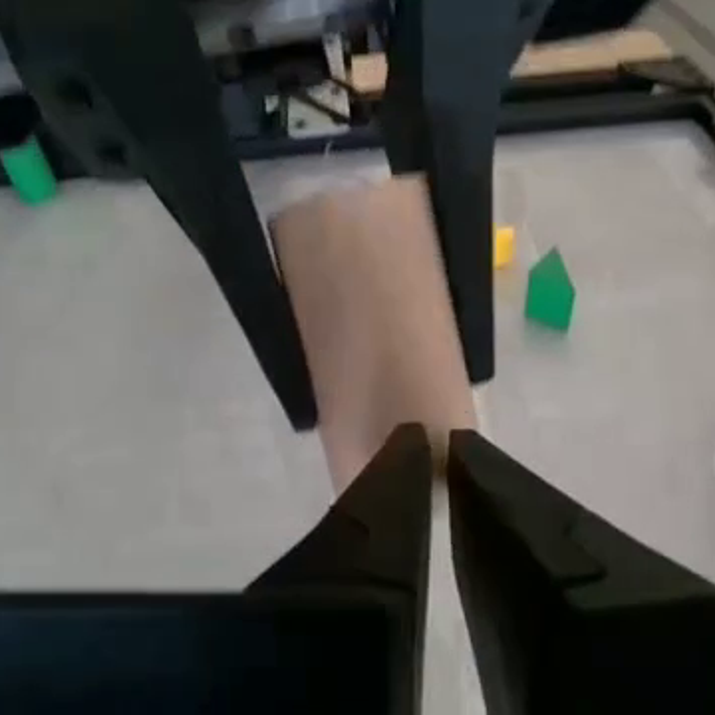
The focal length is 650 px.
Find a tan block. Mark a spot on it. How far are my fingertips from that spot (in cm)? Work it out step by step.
Where the fingertips would meet: at (431, 466), depth ≈ 10.9 cm
Tan block: at (366, 328), depth ≈ 10.9 cm
Ahead = object depth - fingertip depth = 10.9 - 10.9 = 0.0 cm
Right of the fingertips ≈ -1.1 cm
Down from the fingertips ≈ -2.3 cm
Distance = √(ahead² + right² + down²) = √(0.0² + (-1.1)² + (-2.3)²) = 2.5 cm
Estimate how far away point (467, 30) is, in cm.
11.4
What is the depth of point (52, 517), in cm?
30.9
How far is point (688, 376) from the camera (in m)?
0.341
